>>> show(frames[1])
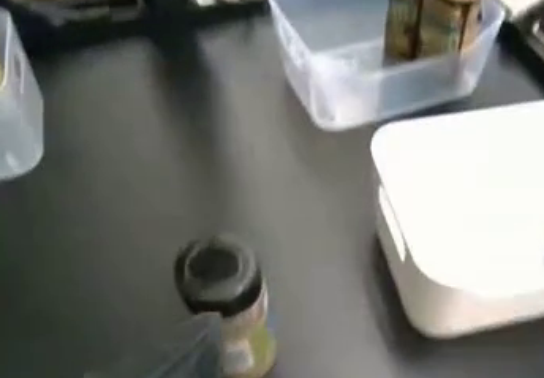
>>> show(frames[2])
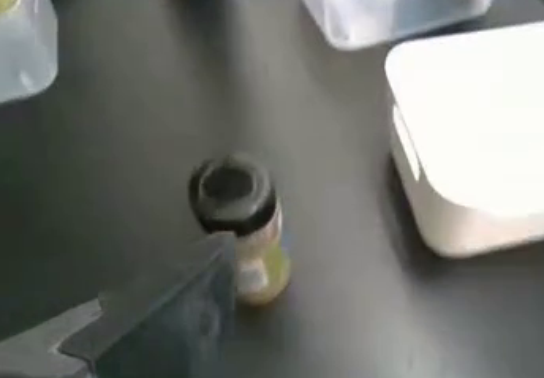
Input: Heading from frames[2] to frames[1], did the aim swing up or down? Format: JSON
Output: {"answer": "up"}
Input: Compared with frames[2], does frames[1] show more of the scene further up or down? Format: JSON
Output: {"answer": "up"}
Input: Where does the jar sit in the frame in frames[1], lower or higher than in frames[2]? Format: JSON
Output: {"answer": "lower"}
